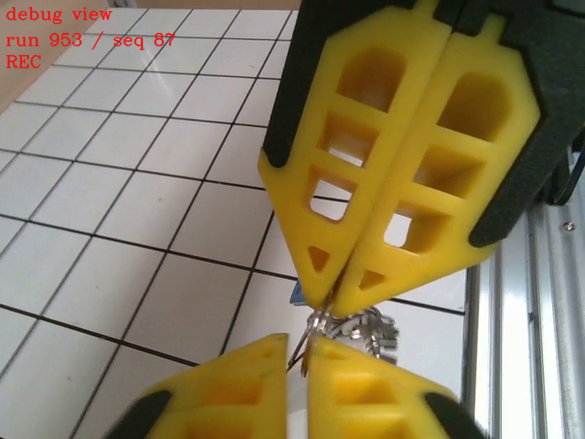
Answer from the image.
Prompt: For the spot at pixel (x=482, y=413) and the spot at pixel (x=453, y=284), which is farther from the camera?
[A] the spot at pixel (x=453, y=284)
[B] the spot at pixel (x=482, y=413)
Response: A

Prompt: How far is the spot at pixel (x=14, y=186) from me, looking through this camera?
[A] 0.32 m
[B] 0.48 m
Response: B

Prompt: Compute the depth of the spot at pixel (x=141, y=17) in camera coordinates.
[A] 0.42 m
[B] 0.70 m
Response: B

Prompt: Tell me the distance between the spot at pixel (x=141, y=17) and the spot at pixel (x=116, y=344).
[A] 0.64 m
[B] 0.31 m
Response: A

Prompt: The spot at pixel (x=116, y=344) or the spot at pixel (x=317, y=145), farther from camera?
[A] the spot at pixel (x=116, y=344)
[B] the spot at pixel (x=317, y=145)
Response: A

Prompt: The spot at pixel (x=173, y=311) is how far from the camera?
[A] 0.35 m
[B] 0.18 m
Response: A

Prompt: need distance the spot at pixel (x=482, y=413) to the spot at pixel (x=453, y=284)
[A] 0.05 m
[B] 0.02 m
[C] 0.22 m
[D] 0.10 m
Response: D

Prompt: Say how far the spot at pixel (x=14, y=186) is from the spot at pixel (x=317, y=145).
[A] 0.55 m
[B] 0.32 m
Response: A

